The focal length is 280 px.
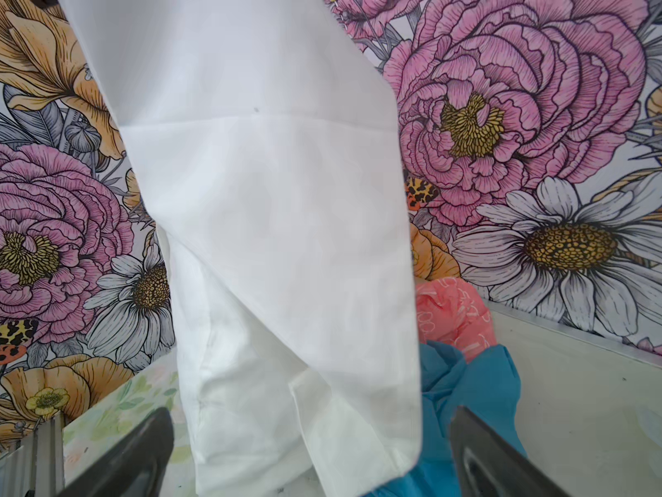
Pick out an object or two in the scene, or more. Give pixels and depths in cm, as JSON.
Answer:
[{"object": "blue cloth", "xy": [475, 379], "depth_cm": 35.5}]

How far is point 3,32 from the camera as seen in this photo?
399mm

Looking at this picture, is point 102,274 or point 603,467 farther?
point 102,274

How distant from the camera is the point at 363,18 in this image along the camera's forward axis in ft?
1.675

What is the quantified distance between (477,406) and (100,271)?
2.290 feet

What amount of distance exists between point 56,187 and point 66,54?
8.26 inches

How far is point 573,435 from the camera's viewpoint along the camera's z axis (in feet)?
1.177

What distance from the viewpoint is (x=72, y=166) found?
1.582ft

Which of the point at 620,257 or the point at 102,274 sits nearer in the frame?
the point at 620,257

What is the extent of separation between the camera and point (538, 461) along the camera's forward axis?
343mm

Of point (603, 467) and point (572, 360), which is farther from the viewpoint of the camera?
point (572, 360)

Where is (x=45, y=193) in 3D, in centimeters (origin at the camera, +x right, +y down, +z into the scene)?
(-51.1, -9.2, 46.2)

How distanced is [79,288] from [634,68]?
897 millimetres

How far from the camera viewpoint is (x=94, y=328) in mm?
552

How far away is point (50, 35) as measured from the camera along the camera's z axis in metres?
0.435

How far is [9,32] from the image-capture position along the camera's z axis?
40.4 centimetres

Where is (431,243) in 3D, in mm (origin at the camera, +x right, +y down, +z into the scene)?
(215, -7, 622)

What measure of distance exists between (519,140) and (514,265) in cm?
20.2
